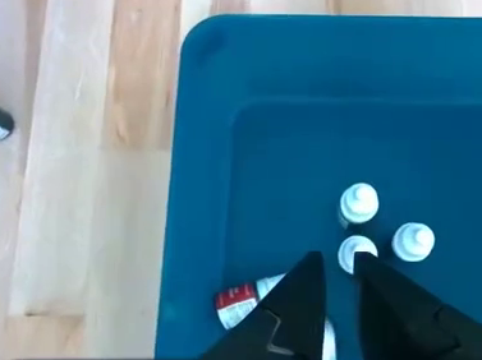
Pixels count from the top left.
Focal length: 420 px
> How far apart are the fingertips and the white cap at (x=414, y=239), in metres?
The straight-line distance between the gripper tips and the white cap at (x=414, y=239) is 0.098m.
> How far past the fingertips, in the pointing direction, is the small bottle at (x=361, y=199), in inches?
Along the gripper's pointing direction, the small bottle at (x=361, y=199) lies ahead of the fingertips by 3.4in.
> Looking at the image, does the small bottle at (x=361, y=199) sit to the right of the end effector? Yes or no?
yes
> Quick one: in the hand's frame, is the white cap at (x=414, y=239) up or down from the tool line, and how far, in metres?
The gripper's vertical error to the white cap at (x=414, y=239), expressed in its own frame, is 0.029m down.
